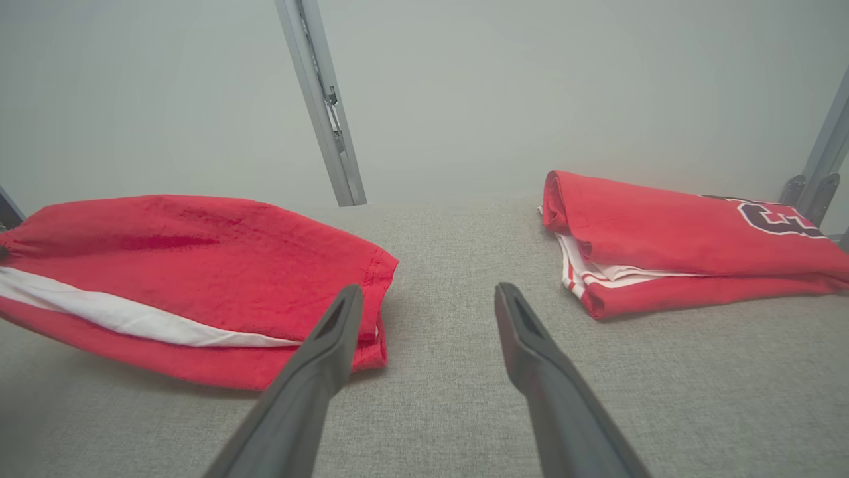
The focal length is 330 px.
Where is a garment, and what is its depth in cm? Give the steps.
Position in the image: (184, 284)
Edge pixels: (184, 379), (204, 197)
Size in the image = √((204 - 184)² + (379 - 197)²) = 183 px
Actual size ≈ 12.1 cm
Depth = focal length · actual size / size in the image = 330 · 12.1 / 183 = 21.8 cm
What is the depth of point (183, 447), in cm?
18.1
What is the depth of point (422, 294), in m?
0.257
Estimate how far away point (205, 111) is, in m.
0.691
